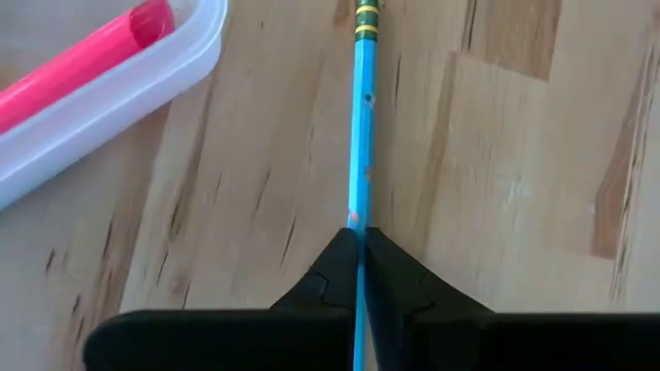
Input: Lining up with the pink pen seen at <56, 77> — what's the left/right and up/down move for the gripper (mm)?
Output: 76 mm to the left; 53 mm up
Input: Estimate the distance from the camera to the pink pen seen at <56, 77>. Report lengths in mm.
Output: 79 mm
